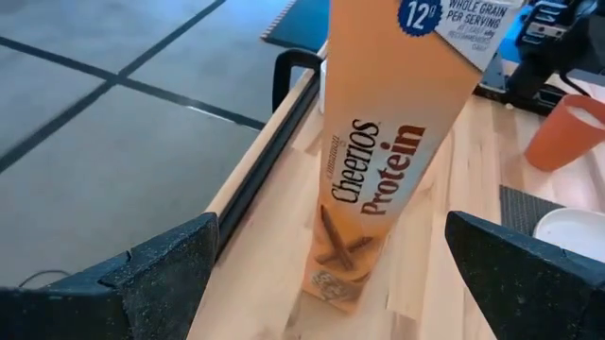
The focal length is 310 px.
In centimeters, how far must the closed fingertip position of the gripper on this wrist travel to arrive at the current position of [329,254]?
12.5

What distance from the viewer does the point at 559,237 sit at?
1.310 feet

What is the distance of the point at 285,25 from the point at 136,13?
3.644 ft

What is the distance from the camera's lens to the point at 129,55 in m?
1.914

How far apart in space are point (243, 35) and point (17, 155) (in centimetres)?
153.2

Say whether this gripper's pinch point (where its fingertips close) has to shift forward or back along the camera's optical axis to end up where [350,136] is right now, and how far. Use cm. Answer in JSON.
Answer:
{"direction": "forward", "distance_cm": 2.6}

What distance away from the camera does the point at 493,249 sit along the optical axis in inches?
3.26

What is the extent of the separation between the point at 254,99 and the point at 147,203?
2.767ft

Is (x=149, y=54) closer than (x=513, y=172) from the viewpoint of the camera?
No

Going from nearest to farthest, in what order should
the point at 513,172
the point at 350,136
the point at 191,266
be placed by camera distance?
the point at 191,266, the point at 350,136, the point at 513,172

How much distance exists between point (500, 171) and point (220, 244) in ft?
1.410

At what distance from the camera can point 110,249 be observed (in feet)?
3.653

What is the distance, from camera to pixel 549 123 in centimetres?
45.4

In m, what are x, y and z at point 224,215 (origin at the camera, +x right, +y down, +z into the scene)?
(-0.093, 0.049, 0.353)

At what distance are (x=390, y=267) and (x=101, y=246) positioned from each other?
115.3 cm

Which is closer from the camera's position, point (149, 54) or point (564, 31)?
point (564, 31)

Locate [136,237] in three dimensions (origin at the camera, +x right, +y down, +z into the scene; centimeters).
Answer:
(-64.4, 24.6, 115.8)

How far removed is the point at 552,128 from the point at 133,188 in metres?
1.391

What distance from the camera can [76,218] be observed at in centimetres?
116.7

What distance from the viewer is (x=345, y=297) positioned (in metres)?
0.287

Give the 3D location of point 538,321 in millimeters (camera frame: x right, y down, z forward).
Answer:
(54, 34, 70)

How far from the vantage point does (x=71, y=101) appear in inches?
61.79

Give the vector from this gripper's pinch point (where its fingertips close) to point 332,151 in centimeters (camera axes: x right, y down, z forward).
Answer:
(0.3, -2.9, 4.0)

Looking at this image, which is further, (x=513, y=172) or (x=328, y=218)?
(x=513, y=172)

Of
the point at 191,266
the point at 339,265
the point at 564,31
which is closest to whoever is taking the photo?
the point at 191,266

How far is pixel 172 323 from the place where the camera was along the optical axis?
0.251 feet

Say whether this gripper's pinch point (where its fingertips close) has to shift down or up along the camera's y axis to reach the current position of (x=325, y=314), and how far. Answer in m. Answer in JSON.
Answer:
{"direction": "down", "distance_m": 0.126}
